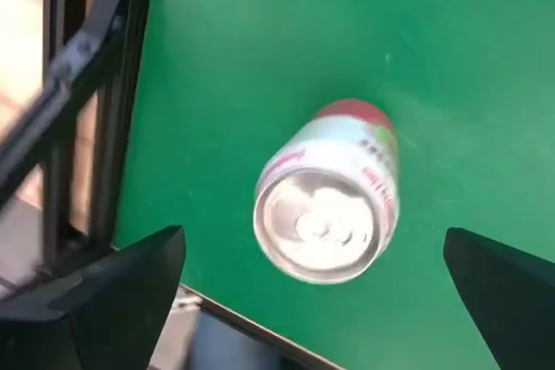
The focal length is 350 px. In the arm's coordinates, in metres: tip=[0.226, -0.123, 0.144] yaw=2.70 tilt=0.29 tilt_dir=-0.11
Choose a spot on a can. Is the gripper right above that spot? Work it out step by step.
Can: at (327, 203)
Going straight down, the gripper lands at: (337, 182)
Gap right in the picture ≈ -0.003 m
Gap up in the picture ≈ -0.012 m
Picture right, in the arm's axes = (cos(yaw), sin(yaw)) = (cos(2.70), sin(2.70)) = (-0.904, 0.427)
Picture up, in the arm's axes = (-sin(yaw), cos(yaw)) = (-0.427, -0.904)
Move = gap right × picture right + gap up × picture up = -0.003 × (-0.904, 0.427) + (-0.012) × (-0.427, -0.904) = (0.008, 0.010) m
New position = tip + move = (0.226, -0.123) + (0.008, 0.010) = (0.234, -0.113) m
Length of the move = √(0.008² + 0.010²) = 0.013 m
Lined up (within 0.02 m)? 0.013 < 0.02, so yes
